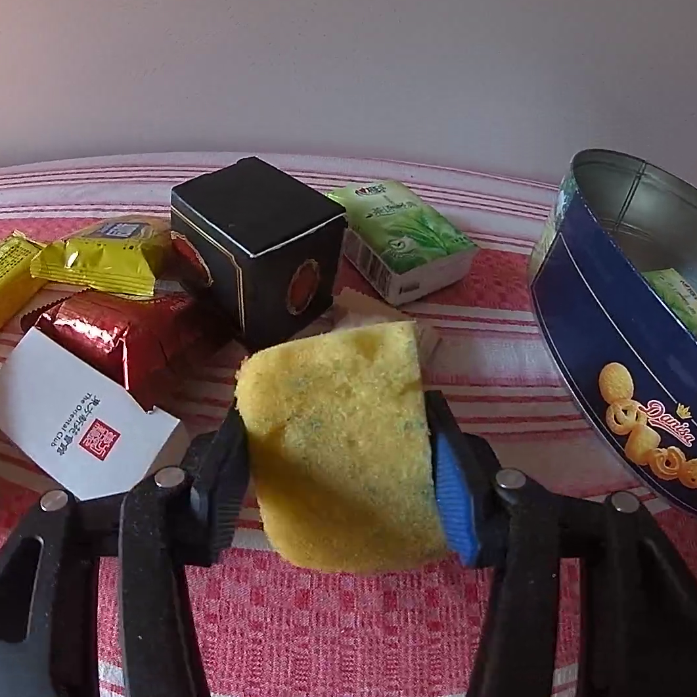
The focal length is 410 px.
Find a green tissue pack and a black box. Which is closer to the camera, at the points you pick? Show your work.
Green tissue pack: pixel (405, 238), depth ≈ 19.3 cm
Black box: pixel (261, 245), depth ≈ 13.8 cm
Depths: 13.8 < 19.3
Closer to the camera: black box
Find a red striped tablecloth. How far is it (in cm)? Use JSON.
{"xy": [333, 619], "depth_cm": 9.5}
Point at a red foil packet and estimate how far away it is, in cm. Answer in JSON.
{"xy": [116, 337], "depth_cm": 12.9}
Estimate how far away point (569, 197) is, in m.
0.171
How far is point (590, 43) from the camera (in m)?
0.236
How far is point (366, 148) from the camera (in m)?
0.323
